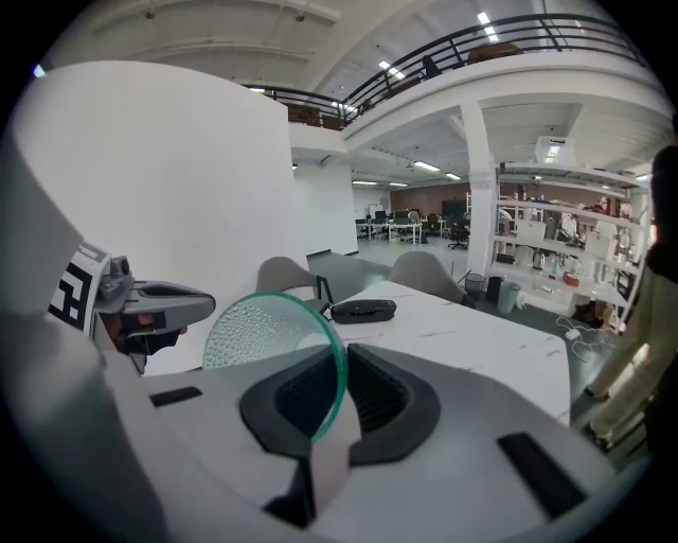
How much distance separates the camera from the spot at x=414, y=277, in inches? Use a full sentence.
Looking through the camera, the spot at x=414, y=277 is about 35.3 inches away.
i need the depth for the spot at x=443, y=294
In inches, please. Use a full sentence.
The distance from the camera to the spot at x=443, y=294 is 32.8 inches.
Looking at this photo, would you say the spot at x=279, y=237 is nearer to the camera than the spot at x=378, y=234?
yes
